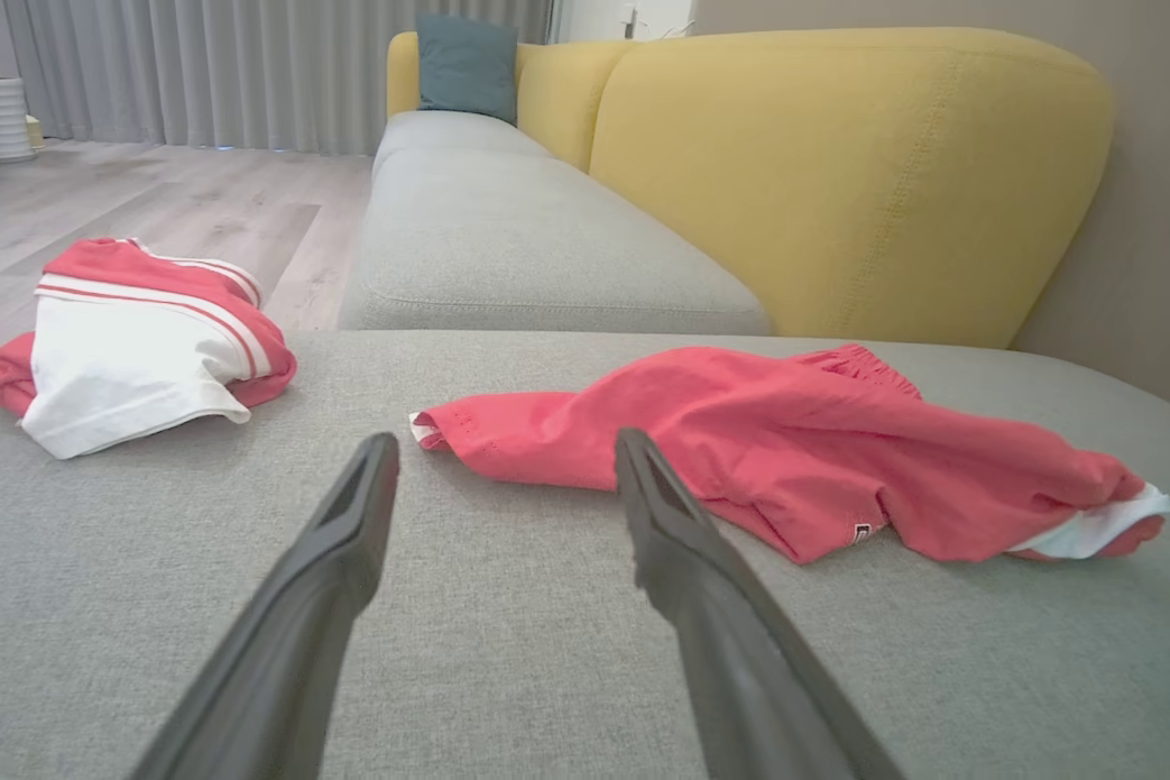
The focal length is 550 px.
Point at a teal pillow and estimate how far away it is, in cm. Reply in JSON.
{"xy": [466, 48], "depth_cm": 244.5}
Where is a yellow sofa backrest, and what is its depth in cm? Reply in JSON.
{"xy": [869, 161], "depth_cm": 62.6}
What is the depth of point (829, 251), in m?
0.686
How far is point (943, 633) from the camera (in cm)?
23.7
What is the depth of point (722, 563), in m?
0.073
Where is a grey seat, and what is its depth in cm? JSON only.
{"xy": [22, 585], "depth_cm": 22.3}
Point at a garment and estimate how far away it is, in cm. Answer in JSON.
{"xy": [810, 447], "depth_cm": 27.7}
